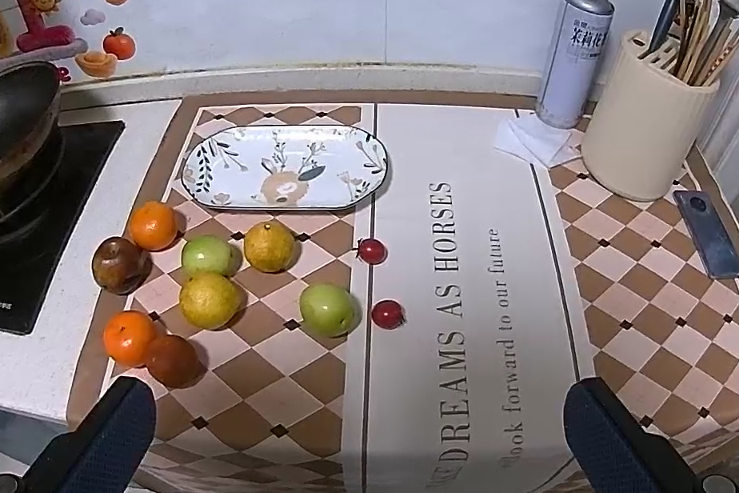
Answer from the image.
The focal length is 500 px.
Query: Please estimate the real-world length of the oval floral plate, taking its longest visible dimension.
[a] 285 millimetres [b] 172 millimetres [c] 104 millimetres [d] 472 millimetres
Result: a
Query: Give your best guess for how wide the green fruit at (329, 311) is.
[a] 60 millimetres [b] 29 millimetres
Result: a
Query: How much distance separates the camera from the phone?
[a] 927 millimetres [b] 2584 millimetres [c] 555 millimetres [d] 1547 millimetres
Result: c
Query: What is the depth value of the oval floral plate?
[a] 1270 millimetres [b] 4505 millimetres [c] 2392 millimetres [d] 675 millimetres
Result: d
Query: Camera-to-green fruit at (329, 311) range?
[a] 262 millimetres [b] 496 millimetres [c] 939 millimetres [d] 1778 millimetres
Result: b
